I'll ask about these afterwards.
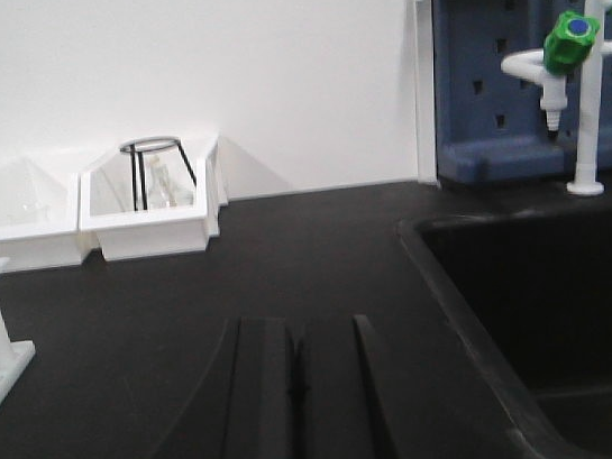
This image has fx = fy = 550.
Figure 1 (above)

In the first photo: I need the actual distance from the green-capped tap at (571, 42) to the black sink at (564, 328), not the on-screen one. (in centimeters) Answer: 41.1 centimetres
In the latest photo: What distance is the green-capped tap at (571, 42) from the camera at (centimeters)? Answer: 51.2 centimetres
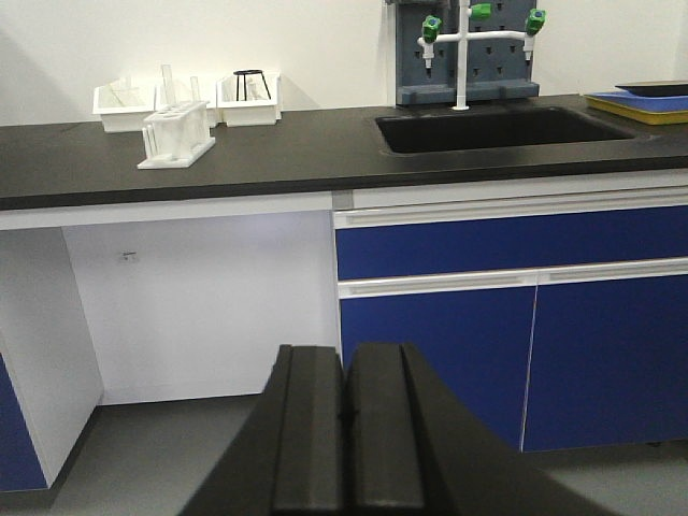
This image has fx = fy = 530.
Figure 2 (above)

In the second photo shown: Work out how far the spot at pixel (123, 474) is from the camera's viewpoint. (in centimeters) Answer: 134.0 centimetres
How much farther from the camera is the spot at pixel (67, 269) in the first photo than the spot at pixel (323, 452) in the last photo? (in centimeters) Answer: 62.0 centimetres
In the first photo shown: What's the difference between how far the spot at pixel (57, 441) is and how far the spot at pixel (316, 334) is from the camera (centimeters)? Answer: 29.6 centimetres
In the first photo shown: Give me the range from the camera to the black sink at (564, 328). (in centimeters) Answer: 76.7 centimetres
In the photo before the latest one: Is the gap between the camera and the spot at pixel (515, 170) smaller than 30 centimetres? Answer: no
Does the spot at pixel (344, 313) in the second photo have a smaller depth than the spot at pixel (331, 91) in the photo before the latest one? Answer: no
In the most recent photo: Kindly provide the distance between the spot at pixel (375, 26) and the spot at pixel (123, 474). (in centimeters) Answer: 138.3 centimetres
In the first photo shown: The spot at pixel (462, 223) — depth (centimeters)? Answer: 71.8 centimetres
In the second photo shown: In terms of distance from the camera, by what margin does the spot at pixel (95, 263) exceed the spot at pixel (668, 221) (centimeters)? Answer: 37.5 centimetres
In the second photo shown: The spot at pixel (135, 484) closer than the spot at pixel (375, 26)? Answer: yes
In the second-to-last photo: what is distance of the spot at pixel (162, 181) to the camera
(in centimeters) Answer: 76.0 centimetres
